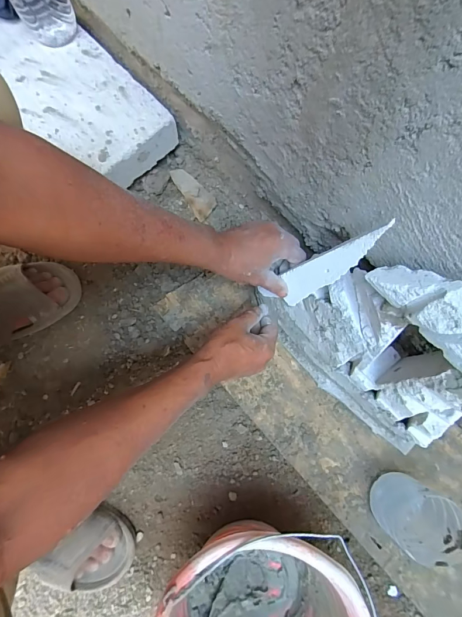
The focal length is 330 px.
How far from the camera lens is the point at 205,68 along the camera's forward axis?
0.398m

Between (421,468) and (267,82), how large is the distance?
580mm

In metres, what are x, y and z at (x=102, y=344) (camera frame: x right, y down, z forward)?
(-0.214, 0.060, 0.554)

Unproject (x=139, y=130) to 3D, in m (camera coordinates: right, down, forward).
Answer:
(-0.153, -0.297, 0.554)

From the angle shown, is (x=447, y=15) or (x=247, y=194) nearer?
(x=447, y=15)

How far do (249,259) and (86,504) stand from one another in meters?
0.297

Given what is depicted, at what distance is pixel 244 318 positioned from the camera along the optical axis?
445 mm

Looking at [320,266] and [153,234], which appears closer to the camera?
[153,234]

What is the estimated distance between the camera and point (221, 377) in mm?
405

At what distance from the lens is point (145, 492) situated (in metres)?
0.510

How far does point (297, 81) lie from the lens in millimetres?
306

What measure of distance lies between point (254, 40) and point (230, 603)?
2.191 feet

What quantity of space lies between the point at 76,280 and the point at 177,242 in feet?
0.976

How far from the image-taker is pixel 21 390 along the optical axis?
541 mm

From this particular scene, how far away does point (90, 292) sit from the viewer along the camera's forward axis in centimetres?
57.0

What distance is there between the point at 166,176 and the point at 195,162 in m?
0.060

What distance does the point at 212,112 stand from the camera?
0.456 meters

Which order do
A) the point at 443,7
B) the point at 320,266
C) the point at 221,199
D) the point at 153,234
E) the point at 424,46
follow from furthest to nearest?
the point at 221,199
the point at 320,266
the point at 153,234
the point at 424,46
the point at 443,7

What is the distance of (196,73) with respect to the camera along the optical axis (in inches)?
16.63

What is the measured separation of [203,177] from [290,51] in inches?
14.24

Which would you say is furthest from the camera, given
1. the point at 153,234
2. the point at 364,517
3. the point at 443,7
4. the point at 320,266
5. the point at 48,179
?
the point at 364,517

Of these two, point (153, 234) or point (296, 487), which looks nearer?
point (153, 234)

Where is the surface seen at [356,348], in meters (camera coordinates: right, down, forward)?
(0.169, 0.053, 0.447)
